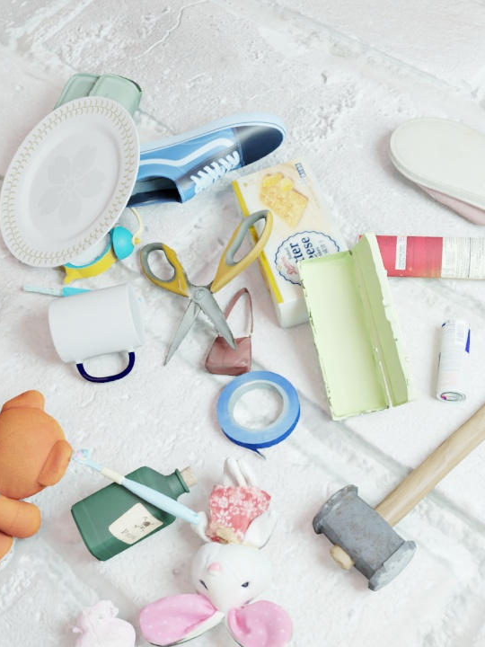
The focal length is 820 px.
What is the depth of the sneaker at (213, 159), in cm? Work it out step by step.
Edge pixels: (134, 183), (286, 133)
Real size parallel to the image plane ≈ 20.9 cm
Apparent size = √((286 - 134)² + (183 - 133)²) = 160 px
Depth = focal length · real size / apparent size = 820 · 20.9 / 160 = 107.1 cm
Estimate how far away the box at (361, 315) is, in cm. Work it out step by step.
Edge pixels: (339, 252), (375, 412)
Real size parallel to the image plane ≈ 18.0 cm
Apparent size = √((375 - 339)² + (412 - 252)²) = 164 px
Depth = focal length · real size / apparent size = 820 · 18.0 / 164 = 90.0 cm
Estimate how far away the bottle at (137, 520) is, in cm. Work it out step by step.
Edge pixels: (81, 537), (193, 474)
Real size parallel to the image plane ≈ 13.7 cm
Apparent size = √((193 - 81)² + (537 - 474)²) = 129 px
Depth = focal length · real size / apparent size = 820 · 13.7 / 129 = 87.1 cm
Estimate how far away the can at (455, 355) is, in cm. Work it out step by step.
Edge pixels: (457, 319), (449, 401)
Real size parallel to the image plane ≈ 9.3 cm
Apparent size = √((457 - 449)² + (401 - 319)²) = 82 px
Depth = focal length · real size / apparent size = 820 · 9.3 / 82 = 93.0 cm
